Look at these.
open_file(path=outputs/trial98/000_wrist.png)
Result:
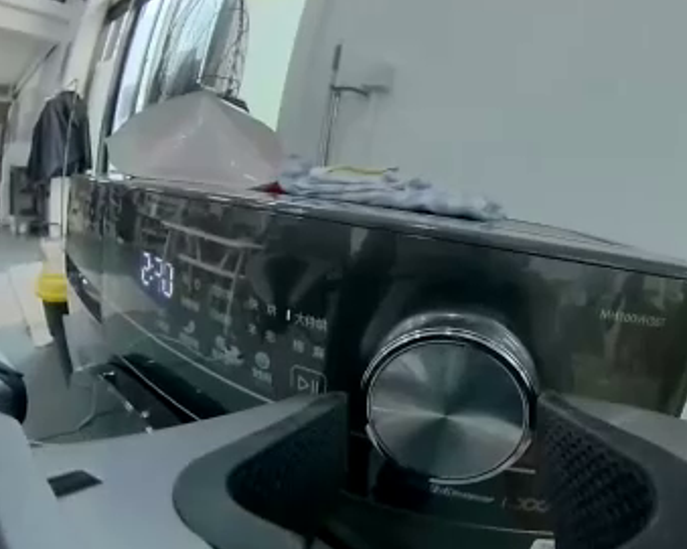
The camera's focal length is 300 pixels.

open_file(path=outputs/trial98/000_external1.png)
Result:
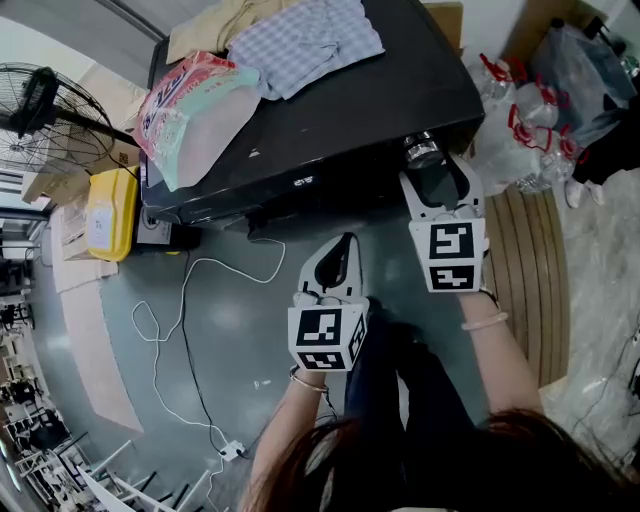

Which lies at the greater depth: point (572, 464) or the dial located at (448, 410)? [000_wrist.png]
dial located at (448, 410)

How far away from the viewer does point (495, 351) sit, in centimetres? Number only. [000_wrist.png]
9.0

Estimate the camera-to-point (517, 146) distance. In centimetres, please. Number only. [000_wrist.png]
67.3

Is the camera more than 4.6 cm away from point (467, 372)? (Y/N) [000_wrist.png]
Y

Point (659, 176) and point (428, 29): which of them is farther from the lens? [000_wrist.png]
point (428, 29)

